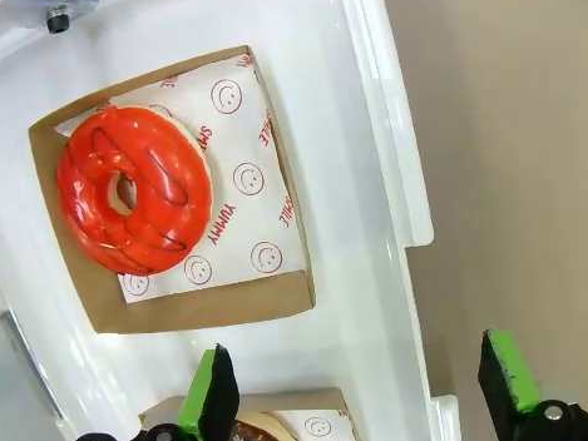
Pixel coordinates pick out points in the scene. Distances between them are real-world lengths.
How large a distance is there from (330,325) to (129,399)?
17.3cm

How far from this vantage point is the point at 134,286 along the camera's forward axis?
0.28 metres

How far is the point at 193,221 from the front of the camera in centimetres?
22.6

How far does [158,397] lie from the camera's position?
11.98 inches

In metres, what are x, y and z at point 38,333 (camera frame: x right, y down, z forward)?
(-0.199, 0.088, 0.307)

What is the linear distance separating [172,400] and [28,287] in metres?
0.14

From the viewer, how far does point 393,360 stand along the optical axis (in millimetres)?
257

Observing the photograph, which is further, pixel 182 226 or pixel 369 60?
pixel 182 226

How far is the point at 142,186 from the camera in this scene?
21.9 cm

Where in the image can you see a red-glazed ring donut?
(133,187)

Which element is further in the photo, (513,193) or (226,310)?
(226,310)

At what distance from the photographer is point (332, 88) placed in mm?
219

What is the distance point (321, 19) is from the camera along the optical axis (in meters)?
0.21

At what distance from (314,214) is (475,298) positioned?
0.11 metres

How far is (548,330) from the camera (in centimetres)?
24.4

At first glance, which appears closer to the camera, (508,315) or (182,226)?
(182,226)

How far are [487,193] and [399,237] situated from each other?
2.25 inches

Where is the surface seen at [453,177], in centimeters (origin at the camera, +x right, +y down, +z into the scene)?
(8.4, -2.3, 22.9)
